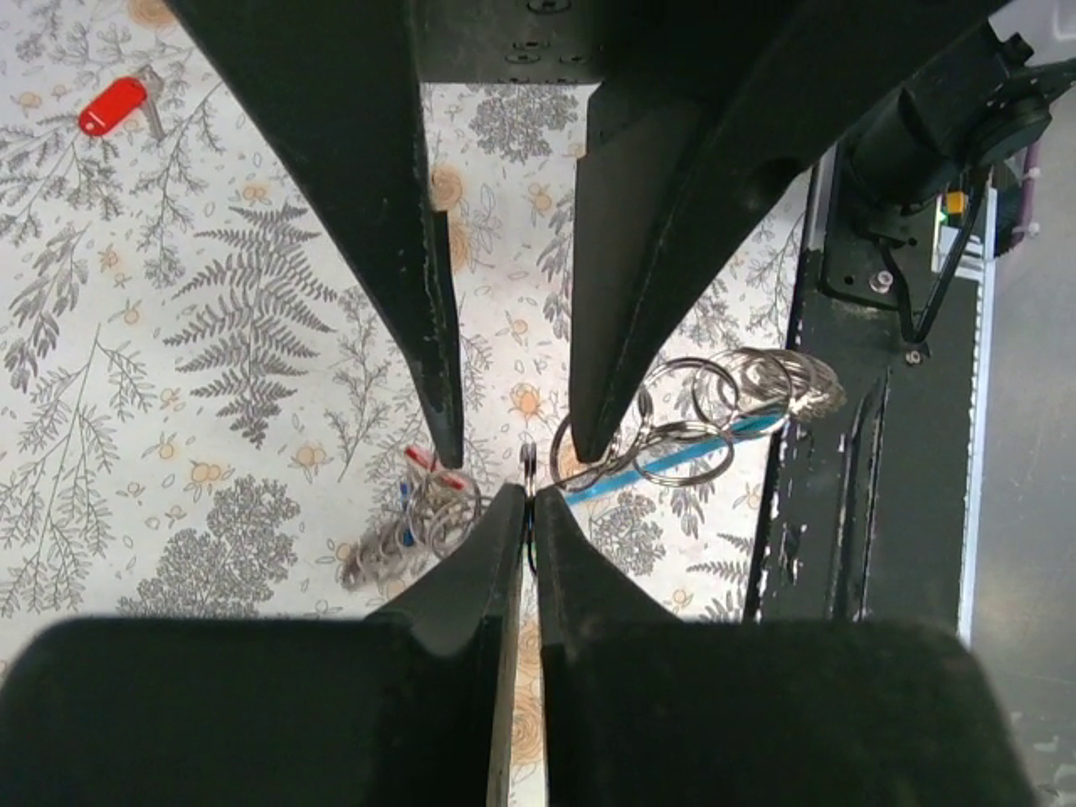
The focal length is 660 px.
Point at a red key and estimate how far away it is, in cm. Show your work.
Position in the image: (125, 93)
Edge pixels: (84, 130), (140, 81)
Apparent span = √((140 - 84)² + (130 - 81)²) = 74 px
Actual span ≈ 4.8 cm
Depth = focal length · actual span / apparent span = 660 · 4.8 / 74 = 42.8 cm
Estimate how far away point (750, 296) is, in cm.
42.7
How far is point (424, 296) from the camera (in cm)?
9.9
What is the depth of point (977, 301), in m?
0.43
